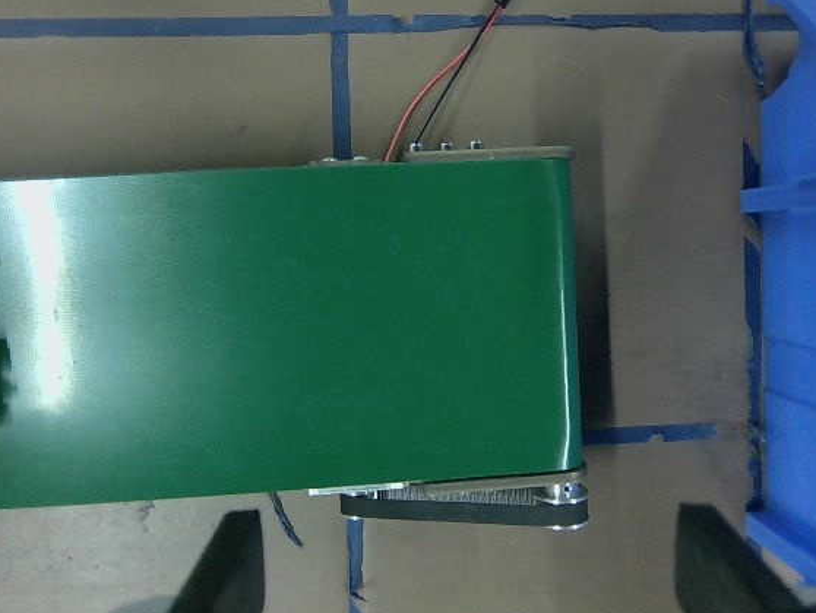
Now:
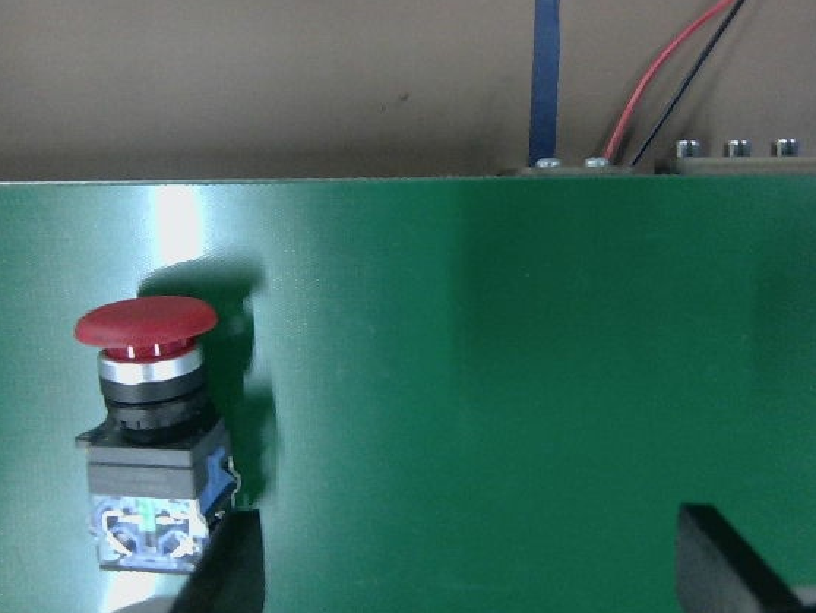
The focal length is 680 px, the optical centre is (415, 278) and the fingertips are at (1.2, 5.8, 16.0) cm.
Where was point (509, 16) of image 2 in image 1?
[313, 72]
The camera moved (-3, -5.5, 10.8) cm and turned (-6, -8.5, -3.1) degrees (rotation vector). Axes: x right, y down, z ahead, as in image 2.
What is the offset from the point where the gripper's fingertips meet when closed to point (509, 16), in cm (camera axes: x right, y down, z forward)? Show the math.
Match in image 1: (313, 72)
Lens distortion: small
With the camera's turn undone = (313, 72) rotated by (6, 8.5, 3.1) degrees = (426, -9)
Shift in x = 426 - 509 = -83 px
Pixels from centre = 426 - 415 = 11 px
Depth = (focal length * move right - pixels from centre * move ahead) / shift = (680 * (-3) - 11 * 10.8) / (-83) = (-2040 - 118.8) / (-83) = -2158.8 / (-83) = 26.0 cm
Right of the camera = (x - centre x) * depth / focal length = (509 - 415) * 26.0 / 680 = 3.6 cm
Down from the camera = (y - centre y) * depth / focal length = (16 - 278) * 26.0 / 680 = -10.0 cm
From the fingertips = (right, down, depth) - fingertips = (3.6, -10.0, 26.0) - (1.2, 5.8, 16.0) = (2.4, -15.8, 10.0) cm
Between the fingers? no
